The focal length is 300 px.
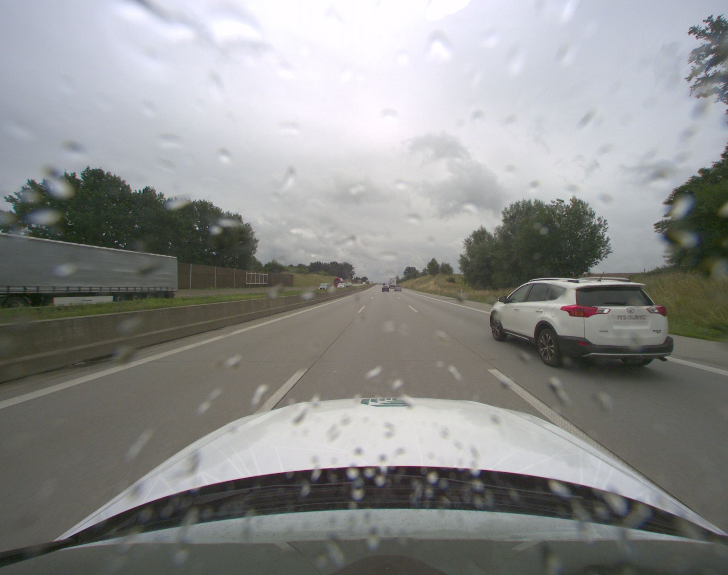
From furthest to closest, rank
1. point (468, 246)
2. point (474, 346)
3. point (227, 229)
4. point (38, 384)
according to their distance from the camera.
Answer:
point (227, 229)
point (468, 246)
point (474, 346)
point (38, 384)

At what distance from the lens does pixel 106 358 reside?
6991 millimetres

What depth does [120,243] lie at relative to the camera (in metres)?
37.4

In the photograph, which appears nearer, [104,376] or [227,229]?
[104,376]

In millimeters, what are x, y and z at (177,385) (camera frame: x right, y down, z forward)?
(-2923, 1527, 4942)

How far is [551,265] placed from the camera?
103 ft

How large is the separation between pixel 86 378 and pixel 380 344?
18.8 feet

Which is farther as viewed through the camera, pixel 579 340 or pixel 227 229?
pixel 227 229

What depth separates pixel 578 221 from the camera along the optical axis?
103 ft

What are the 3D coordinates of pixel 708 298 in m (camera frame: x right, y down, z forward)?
(15.40, 0.49, 12.44)

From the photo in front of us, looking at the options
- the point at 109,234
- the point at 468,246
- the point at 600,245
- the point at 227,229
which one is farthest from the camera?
the point at 227,229

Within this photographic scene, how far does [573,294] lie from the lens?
17.2 feet

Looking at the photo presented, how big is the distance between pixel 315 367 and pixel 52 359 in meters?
5.12

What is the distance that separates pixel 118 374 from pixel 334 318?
30.6 feet

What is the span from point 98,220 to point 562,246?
52.8m

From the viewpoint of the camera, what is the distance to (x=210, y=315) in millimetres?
11618

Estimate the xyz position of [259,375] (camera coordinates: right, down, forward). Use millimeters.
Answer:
(-1801, 1509, 5347)

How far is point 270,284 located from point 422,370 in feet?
227

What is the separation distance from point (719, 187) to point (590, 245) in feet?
44.5

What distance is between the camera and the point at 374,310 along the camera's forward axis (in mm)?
18840

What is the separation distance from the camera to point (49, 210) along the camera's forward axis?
3455 centimetres

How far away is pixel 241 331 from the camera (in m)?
10.7

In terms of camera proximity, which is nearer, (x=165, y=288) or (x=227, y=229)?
(x=165, y=288)
